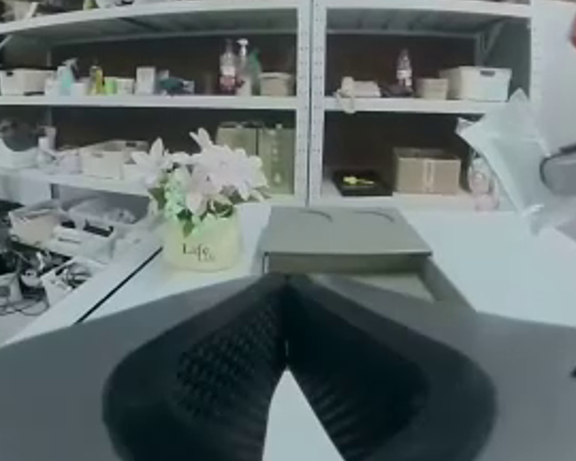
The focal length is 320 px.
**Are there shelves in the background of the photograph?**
Yes, there are.

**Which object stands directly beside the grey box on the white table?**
A pot of artificial-looking flowers stands beside the grey box.

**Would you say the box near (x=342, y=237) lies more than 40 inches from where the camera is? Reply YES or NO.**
NO

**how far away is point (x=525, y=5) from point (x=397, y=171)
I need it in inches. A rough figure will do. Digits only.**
36

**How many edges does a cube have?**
A cube has twelve edges.

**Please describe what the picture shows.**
The picture shows a dark gripper in front of a white table holding a pot of pale flowers and a grey box, with cluttered storage shelves behind and a translucent plastic item at the right.

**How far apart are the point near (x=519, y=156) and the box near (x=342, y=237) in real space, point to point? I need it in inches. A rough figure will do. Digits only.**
12

